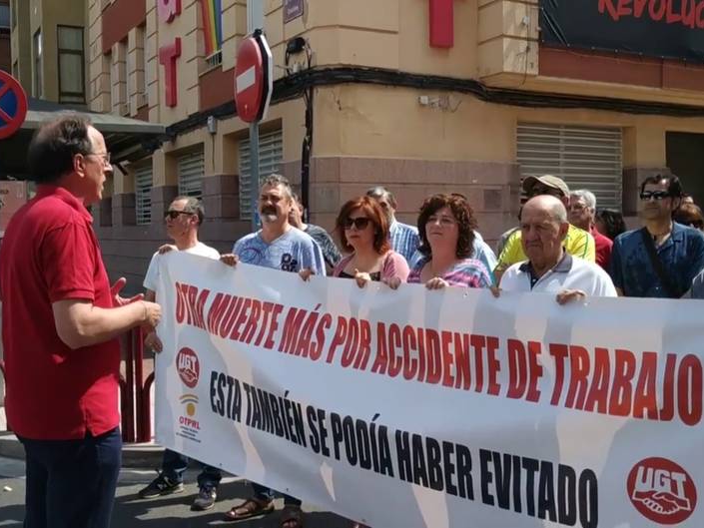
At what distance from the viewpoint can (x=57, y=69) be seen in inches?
882

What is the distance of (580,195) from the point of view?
5949mm

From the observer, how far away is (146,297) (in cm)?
535

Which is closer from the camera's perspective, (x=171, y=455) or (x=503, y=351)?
(x=503, y=351)

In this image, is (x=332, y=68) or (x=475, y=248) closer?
(x=475, y=248)

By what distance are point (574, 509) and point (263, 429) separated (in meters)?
1.78

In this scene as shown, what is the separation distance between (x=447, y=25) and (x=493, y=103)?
1.22 m

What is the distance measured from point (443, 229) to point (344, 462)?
4.05 ft

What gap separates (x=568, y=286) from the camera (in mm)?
3543

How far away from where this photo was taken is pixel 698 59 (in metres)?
11.5

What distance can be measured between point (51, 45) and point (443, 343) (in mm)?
21487

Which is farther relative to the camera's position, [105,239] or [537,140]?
[105,239]

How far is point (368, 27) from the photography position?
983 centimetres

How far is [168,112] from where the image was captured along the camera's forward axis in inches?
604

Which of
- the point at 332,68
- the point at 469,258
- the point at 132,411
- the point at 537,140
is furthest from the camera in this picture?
the point at 537,140

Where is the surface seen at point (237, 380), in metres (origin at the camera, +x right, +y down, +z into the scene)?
(-0.62, 0.63, 4.40)

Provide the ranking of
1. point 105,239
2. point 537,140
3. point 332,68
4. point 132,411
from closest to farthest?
point 132,411 → point 332,68 → point 537,140 → point 105,239

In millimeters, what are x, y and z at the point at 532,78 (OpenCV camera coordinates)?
(2265, -2328, 10260)

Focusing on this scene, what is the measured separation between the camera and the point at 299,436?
4.04m

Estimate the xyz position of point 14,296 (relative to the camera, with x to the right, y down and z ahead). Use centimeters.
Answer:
(-113, 11, 274)

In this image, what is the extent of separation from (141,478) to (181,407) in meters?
1.22

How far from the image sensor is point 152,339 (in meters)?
4.78

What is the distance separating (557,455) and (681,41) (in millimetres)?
9825
